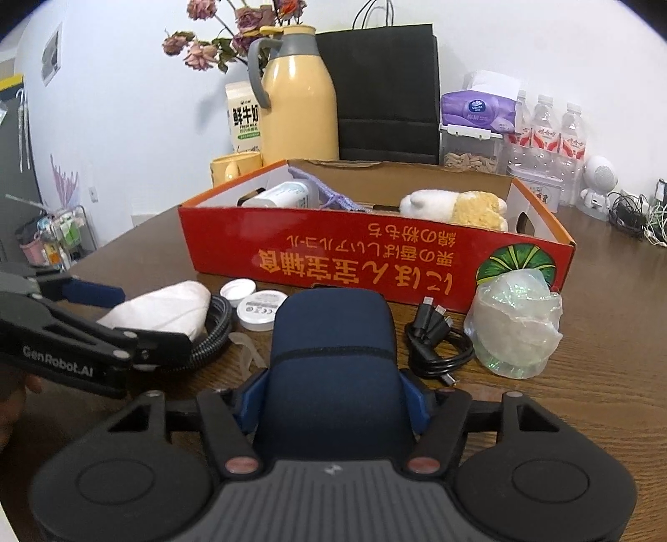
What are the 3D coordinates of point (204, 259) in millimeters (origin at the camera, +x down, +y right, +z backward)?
(-40, -124, -276)

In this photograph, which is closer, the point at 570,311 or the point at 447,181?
the point at 570,311

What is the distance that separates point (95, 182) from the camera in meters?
1.12

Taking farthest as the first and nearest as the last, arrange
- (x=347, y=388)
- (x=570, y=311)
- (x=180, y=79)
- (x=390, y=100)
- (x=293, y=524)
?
(x=180, y=79)
(x=390, y=100)
(x=570, y=311)
(x=347, y=388)
(x=293, y=524)

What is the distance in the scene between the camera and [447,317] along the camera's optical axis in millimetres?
195

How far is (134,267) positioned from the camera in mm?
319

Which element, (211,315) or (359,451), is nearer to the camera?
(359,451)

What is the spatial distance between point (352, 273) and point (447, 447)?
0.18 meters

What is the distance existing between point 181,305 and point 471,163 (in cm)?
49.9

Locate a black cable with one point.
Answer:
(438, 341)

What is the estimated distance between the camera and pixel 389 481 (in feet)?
0.17

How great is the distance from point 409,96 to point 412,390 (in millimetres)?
545

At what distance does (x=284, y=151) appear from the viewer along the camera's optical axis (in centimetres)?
46.5

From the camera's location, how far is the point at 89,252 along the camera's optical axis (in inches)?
55.78

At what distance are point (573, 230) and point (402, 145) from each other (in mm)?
340

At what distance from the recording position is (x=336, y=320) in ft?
0.44

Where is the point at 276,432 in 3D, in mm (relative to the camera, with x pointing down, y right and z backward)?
(45, -20, -99)

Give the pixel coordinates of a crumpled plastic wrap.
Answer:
(517, 325)

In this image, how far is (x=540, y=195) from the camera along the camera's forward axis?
0.44 metres

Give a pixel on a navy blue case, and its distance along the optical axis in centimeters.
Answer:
(333, 358), 12.0 centimeters

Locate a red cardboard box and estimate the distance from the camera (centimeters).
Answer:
(375, 267), 21.9 centimeters
